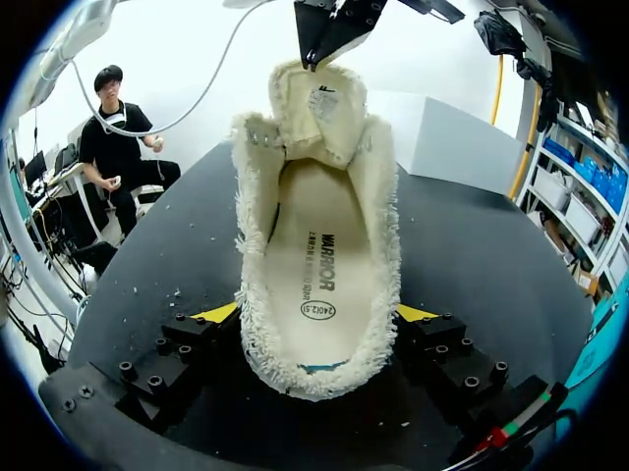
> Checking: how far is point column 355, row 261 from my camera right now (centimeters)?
Around 11.7 cm.
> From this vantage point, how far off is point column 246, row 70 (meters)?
Around 1.015 m.
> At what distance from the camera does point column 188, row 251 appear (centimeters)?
Around 15.2 cm.
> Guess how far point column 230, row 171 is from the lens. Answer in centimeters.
Around 28.7 cm.
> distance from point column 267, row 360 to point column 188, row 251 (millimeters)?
Around 127 mm.
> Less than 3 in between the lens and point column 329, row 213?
No.
